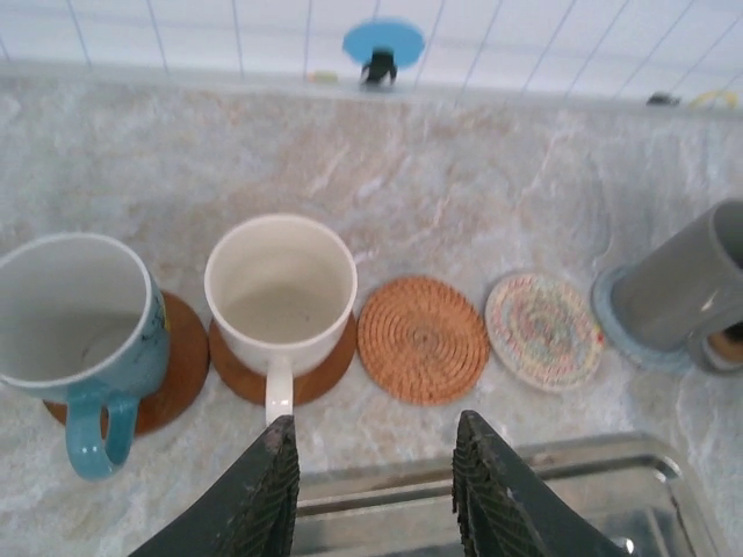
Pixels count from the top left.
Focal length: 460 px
(1) If the robot picked up the steel tray near <557, 463>, would it need to carry it left or right to reach the white cup near <282, 289>?
Solution: Left.
(2) From the camera's view, to reach the blue cup near <76, 312>, which way must the white cup near <282, 289> travel horizontally?
Solution: Left.
(3) To reach the steel tray near <557, 463>, which vertical direction in the picture must the blue cup near <76, 312> travel?
Solution: Down.
(4) Up or down: where is the white cup near <282, 289> in the image relative to the steel tray near <557, 463>?
Solution: Up.
